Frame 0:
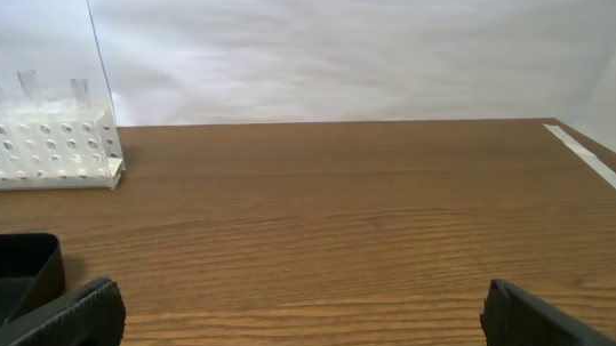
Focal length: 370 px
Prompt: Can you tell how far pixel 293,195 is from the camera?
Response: The depth is 0.448 m.

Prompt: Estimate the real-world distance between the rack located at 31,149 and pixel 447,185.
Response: My estimate is 0.496 m.

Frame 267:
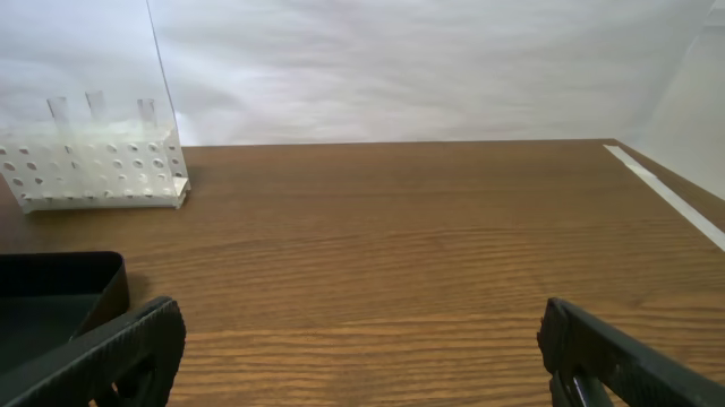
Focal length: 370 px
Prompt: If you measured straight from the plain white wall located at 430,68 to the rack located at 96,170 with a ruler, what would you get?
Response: 0.476 m

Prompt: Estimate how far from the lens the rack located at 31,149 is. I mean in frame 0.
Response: The rack located at 31,149 sits about 0.413 m away.

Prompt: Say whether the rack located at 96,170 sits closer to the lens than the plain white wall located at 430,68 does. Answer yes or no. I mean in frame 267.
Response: yes

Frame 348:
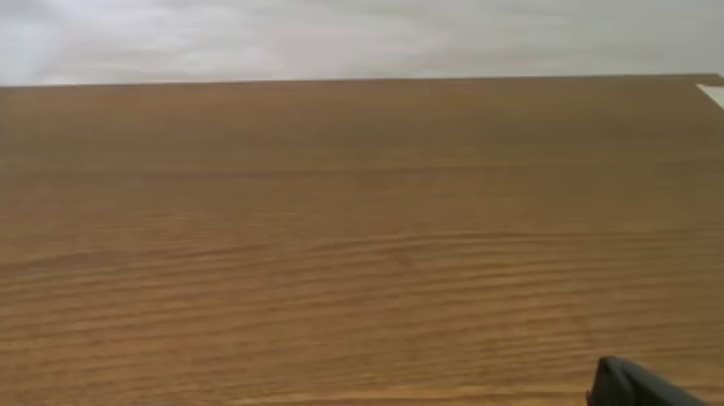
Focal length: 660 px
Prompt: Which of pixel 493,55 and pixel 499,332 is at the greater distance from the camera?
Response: Pixel 493,55, it's more distant.

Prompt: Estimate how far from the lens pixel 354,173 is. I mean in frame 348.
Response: About 0.498 m from the camera.

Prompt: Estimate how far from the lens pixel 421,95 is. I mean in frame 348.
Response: 0.633 m or so.

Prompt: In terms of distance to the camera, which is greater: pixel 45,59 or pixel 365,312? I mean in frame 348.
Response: Pixel 45,59 is further.

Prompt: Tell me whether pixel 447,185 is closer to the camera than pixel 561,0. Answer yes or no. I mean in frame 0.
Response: yes

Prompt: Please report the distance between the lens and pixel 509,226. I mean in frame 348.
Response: About 0.460 m.

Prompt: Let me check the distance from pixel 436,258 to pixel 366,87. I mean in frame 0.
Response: roughly 0.346 m

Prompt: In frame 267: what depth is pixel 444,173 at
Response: Maybe 0.548 m.

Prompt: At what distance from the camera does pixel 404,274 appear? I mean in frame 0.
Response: That's 0.343 m.

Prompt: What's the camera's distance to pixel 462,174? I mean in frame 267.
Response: Roughly 0.547 m from the viewpoint.

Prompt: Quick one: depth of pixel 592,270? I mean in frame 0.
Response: Estimated at 0.357 m.

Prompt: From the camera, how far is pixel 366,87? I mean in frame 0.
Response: Roughly 0.624 m.

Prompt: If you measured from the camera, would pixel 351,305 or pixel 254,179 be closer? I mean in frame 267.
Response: It's pixel 351,305.

